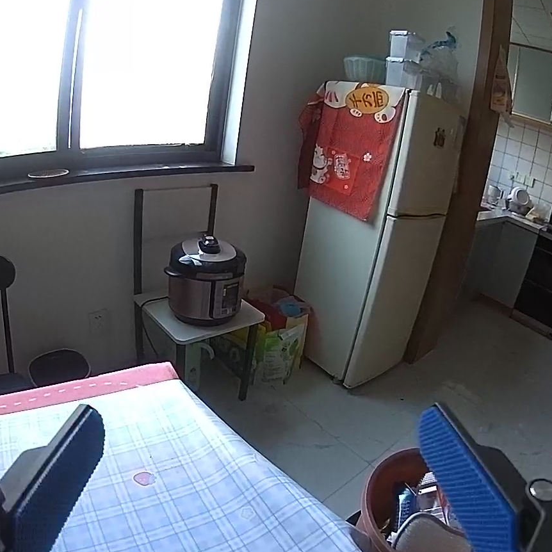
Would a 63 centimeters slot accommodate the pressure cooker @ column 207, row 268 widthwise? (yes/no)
Yes.
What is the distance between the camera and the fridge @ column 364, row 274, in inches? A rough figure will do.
65 inches.
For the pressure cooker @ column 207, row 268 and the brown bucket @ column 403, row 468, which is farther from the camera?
The pressure cooker.
